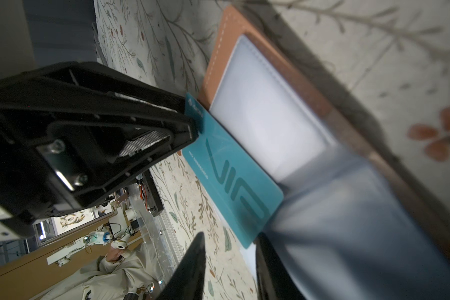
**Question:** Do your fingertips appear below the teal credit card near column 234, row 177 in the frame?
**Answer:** Yes.

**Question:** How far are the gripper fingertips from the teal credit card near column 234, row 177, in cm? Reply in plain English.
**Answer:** The teal credit card near column 234, row 177 lies roughly 3.4 cm from the fingertips.

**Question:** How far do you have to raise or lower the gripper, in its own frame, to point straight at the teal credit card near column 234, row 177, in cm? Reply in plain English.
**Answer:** The up/down offset of the teal credit card near column 234, row 177 from the tool axis, in the tool frame, is 2.7 cm up.

